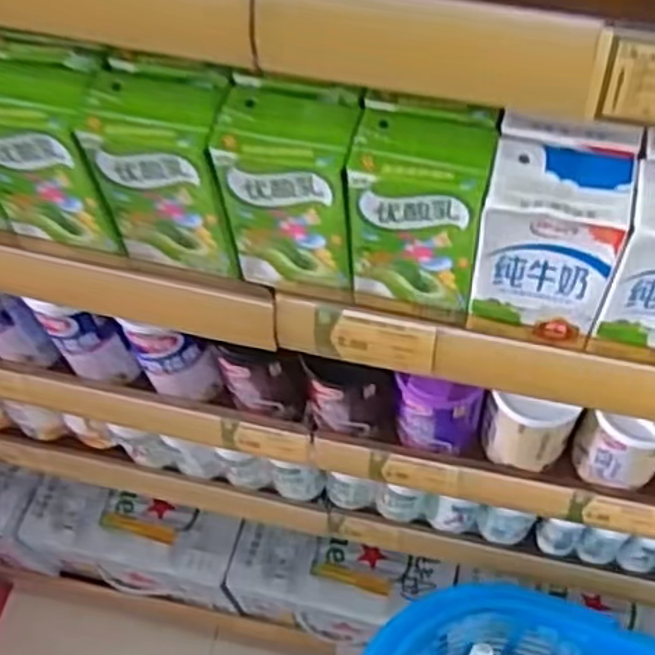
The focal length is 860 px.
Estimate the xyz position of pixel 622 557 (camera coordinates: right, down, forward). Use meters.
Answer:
(0.267, 0.209, 0.753)

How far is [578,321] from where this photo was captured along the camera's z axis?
439mm

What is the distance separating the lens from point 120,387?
70.7 centimetres

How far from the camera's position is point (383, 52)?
1.323 feet

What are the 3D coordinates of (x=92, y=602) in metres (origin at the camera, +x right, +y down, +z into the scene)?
(-0.373, 0.442, 1.380)

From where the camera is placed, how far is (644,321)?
42.8cm

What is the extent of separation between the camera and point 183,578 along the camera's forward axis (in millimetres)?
1095

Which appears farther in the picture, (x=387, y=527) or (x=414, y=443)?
(x=387, y=527)

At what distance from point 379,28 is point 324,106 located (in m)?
0.044

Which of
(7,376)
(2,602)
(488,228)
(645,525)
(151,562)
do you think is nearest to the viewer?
(488,228)

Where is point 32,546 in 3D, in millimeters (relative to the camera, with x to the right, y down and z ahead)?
(-378, 285, 1122)

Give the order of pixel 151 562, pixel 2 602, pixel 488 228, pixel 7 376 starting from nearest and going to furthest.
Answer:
1. pixel 488 228
2. pixel 7 376
3. pixel 151 562
4. pixel 2 602

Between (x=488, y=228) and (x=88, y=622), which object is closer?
(x=488, y=228)

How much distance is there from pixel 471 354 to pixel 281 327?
0.363 ft

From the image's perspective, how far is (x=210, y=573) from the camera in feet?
3.548

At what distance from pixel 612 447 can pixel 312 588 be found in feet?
1.961

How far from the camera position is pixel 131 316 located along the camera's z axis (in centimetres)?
58.0

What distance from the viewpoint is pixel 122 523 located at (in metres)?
1.107

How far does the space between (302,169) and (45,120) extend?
12.5 cm

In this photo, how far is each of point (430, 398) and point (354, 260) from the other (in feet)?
0.496

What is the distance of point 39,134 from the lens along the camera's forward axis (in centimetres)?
43.0

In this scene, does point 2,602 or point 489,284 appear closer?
point 489,284

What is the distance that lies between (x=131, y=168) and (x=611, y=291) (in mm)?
243
